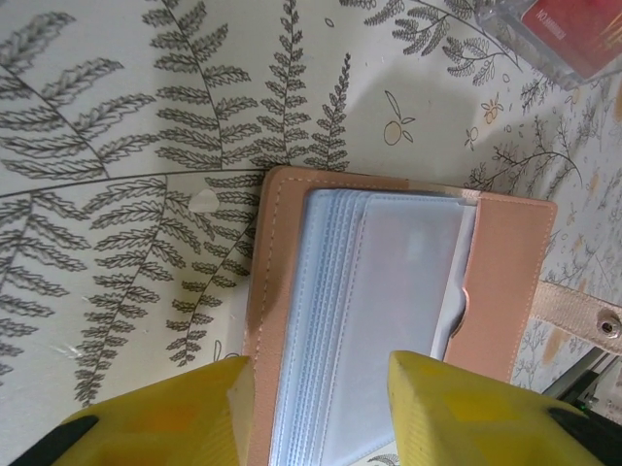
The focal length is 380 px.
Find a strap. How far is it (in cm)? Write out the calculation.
Pixel: (584, 316)
Edges: (574, 334), (588, 295)
Apparent span = sqrt((588 - 574)^2 + (334 - 295)^2) = 41 px
Real span ≈ 2.0 cm
Distance = focal length * real span / apparent span = 380 * 2.0 / 41 = 18.5 cm
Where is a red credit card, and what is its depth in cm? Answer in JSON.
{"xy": [581, 29], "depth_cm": 15.6}
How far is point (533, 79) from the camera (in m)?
0.178
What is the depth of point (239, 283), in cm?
10.2
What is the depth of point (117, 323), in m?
0.084
